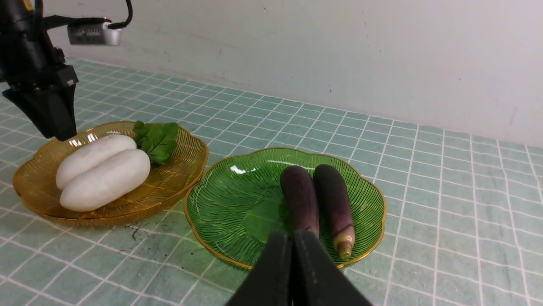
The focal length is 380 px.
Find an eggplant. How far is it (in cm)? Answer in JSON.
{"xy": [332, 196], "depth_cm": 50.1}
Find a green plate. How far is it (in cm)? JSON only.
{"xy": [236, 209], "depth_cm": 52.8}
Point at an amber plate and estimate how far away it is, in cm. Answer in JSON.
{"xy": [174, 177], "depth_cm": 58.4}
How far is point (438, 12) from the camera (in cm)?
68.9
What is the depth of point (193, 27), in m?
0.894
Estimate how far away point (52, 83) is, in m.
0.432
